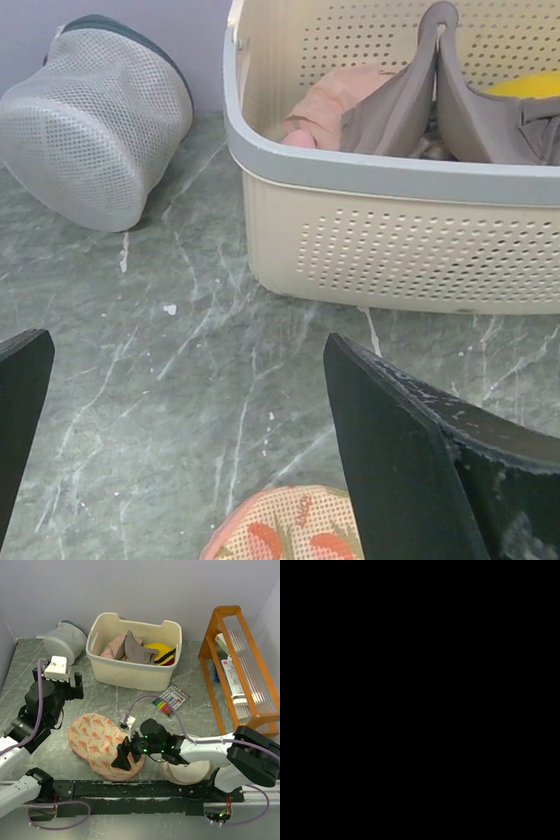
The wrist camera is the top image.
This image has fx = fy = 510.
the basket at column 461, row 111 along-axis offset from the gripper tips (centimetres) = 22.2
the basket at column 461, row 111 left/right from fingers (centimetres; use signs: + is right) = 17.4
